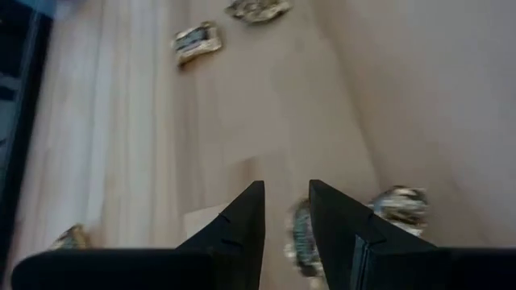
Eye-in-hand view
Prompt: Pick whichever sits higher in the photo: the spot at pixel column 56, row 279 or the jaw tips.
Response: The jaw tips are higher in the photo.

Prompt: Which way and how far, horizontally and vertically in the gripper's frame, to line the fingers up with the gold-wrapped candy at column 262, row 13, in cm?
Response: Shift 0.9 cm to the left and 8.4 cm up.

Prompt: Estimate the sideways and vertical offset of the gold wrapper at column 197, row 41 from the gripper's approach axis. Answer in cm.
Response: The alignment correction needed for the gold wrapper at column 197, row 41 in the gripper frame is 6.3 cm to the left and 6.5 cm up.

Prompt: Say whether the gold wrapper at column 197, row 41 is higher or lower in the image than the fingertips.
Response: The gold wrapper at column 197, row 41 is higher in the image.

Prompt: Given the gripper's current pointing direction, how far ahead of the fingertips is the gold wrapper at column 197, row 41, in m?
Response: 0.143 m forward.

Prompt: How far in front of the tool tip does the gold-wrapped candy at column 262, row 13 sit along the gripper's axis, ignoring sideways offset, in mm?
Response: Close to 125 mm.

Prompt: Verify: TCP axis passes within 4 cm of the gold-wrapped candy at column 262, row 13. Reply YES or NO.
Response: NO

